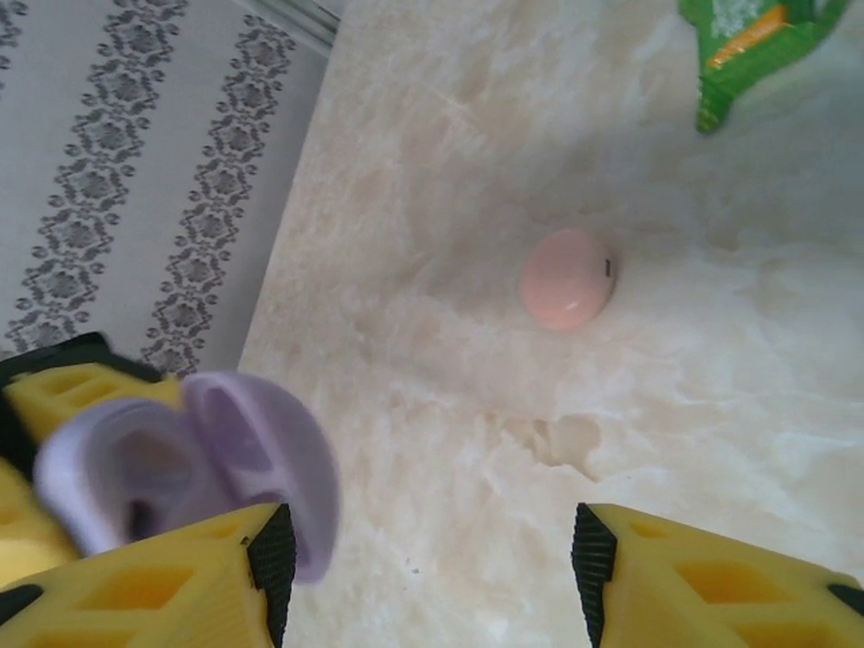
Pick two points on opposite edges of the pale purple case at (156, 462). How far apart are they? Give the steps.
Real span ≈ 5.2 cm
Opposite edges: (42, 447), (337, 486)
Span in pixels = √((337 − 42)² + (486 − 447)²) = 298 px
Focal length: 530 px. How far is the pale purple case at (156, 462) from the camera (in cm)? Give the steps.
Depth = focal length × real span / span in pixels = 530 × 5.2 / 298 = 9.2 cm
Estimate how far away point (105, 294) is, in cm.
62.4
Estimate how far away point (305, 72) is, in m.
0.73
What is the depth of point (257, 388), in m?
0.10
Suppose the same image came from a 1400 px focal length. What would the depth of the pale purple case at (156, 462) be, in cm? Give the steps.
Depth = focal length × real span / span in pixels = 1400 × 5.2 / 298 = 24.4 cm
